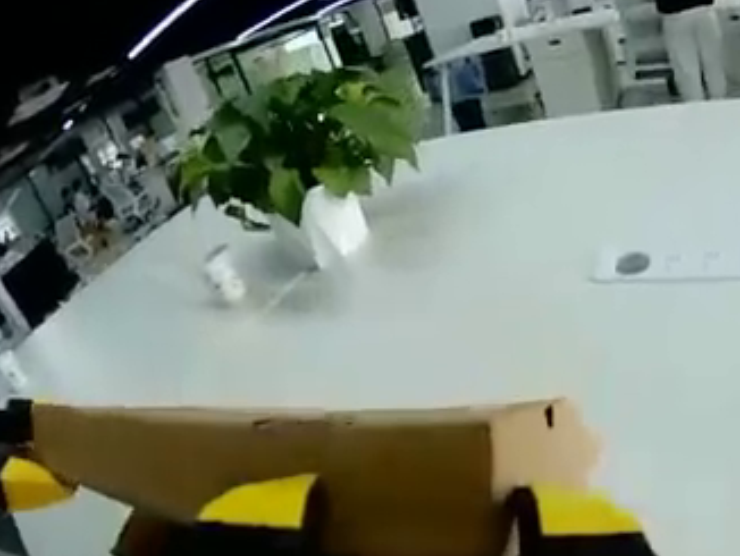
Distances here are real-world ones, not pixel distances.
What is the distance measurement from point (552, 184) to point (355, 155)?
30.1 centimetres

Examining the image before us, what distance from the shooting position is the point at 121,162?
18.532 ft

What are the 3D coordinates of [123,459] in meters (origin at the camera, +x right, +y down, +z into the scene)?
(-0.105, 0.076, 0.173)

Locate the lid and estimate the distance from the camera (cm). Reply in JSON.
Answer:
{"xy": [330, 461], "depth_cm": 12.0}

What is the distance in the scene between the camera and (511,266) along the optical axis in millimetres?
542

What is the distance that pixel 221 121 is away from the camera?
1.968 ft

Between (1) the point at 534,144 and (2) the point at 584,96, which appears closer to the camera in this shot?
(1) the point at 534,144

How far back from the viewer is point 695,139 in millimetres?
622

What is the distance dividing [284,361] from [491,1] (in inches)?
204.83

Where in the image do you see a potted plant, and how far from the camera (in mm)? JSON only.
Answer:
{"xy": [307, 144], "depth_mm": 634}

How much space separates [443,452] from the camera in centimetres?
10.6

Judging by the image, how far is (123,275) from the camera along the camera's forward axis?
1301 millimetres

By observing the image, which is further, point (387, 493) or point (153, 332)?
point (153, 332)

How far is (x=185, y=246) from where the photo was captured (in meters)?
1.28

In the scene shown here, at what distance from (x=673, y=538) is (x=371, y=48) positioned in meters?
6.42

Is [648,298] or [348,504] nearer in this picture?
[348,504]

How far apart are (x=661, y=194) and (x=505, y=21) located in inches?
193.53

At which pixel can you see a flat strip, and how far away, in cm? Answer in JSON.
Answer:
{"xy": [727, 264], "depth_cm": 37.7}

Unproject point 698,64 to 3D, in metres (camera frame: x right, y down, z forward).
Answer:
(1.771, -1.172, 1.980)

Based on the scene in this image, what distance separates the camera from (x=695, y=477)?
23.7 cm
